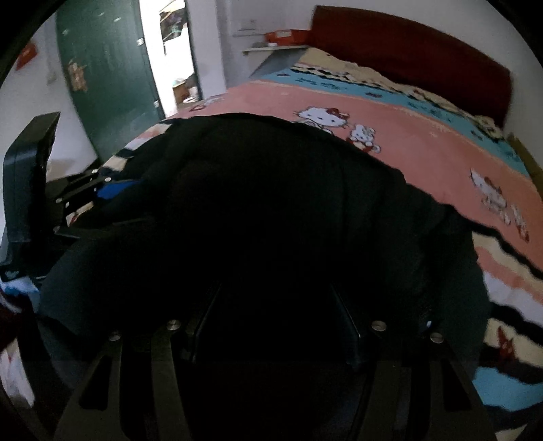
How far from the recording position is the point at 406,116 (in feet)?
1.85

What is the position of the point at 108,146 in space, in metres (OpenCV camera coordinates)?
(-1.460, -0.743, 1.281)

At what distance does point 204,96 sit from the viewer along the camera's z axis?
119.7cm

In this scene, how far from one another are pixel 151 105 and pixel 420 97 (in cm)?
218.8

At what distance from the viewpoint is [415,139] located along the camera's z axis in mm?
453

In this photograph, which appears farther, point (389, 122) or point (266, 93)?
point (266, 93)

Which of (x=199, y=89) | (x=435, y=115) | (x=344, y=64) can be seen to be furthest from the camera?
(x=199, y=89)

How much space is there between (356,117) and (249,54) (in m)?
1.04

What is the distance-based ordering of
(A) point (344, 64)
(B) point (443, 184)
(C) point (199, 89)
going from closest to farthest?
1. (B) point (443, 184)
2. (A) point (344, 64)
3. (C) point (199, 89)

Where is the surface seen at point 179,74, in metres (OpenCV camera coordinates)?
(-1.341, -2.171, 2.065)

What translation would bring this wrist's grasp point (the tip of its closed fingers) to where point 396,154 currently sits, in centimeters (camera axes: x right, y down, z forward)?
(27.6, -21.2, 27.2)

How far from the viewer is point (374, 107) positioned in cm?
59.1

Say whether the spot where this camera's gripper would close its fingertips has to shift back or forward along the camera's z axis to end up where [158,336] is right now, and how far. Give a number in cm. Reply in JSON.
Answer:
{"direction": "back", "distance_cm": 6.4}

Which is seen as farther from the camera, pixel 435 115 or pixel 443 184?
pixel 435 115

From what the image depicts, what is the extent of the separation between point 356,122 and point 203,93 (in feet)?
3.95

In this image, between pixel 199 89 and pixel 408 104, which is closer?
pixel 408 104

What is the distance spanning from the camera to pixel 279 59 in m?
1.06

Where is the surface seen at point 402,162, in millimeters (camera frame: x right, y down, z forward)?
(278, -151, 382)

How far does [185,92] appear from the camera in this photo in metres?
2.22

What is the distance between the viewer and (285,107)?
1.788 feet

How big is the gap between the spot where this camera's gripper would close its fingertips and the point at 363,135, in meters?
0.48

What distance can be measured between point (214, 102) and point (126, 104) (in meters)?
1.47

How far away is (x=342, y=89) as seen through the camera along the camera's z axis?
29.78 inches

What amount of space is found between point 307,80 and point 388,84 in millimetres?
502

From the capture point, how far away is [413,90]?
0.81 m

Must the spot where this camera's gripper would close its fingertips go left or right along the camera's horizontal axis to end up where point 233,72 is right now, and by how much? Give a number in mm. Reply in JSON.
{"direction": "left", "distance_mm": 270}

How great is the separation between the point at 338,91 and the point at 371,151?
53.7cm
